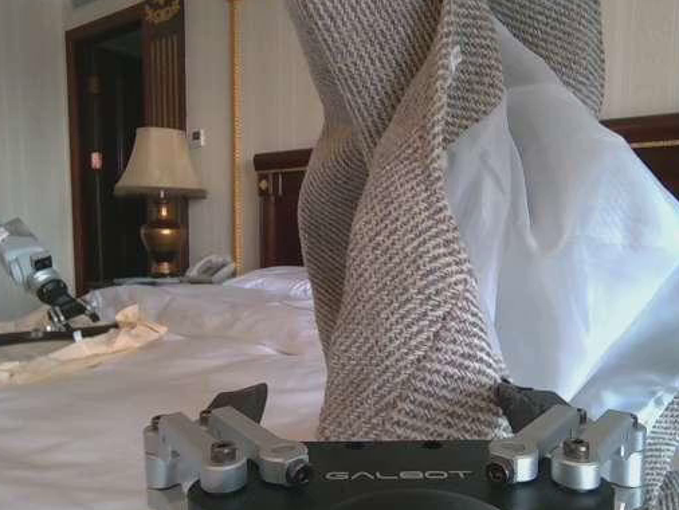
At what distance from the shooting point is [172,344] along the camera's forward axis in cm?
112.7

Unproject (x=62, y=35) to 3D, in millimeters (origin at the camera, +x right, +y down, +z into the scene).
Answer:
(-1805, -1430, 3528)

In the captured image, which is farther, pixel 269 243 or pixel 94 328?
pixel 269 243

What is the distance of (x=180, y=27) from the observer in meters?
2.852

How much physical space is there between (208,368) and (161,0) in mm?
2629

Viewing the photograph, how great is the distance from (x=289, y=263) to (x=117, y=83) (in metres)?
2.149

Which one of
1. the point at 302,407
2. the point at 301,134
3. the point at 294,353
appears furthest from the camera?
the point at 301,134

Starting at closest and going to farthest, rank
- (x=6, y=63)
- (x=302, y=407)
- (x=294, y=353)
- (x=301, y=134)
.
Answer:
(x=302, y=407) → (x=294, y=353) → (x=301, y=134) → (x=6, y=63)

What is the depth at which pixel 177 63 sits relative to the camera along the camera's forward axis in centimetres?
287.5

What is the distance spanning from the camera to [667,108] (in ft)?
5.259

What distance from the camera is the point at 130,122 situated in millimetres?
3744

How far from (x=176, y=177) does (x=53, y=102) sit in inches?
61.34

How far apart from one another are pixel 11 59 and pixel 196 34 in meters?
1.348

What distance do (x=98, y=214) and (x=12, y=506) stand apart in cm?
343.3

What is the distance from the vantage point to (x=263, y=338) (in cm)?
111.7

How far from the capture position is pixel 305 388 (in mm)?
821

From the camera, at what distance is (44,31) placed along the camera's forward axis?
3.445 metres

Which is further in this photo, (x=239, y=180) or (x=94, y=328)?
(x=239, y=180)

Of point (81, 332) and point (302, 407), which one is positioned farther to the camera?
point (81, 332)

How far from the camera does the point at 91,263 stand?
3.590 m

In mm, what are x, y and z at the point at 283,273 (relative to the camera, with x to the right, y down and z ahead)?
(-216, 73, 2086)

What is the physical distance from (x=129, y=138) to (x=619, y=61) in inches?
122.82

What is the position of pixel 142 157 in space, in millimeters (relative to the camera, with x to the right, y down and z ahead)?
(-930, -460, 2547)
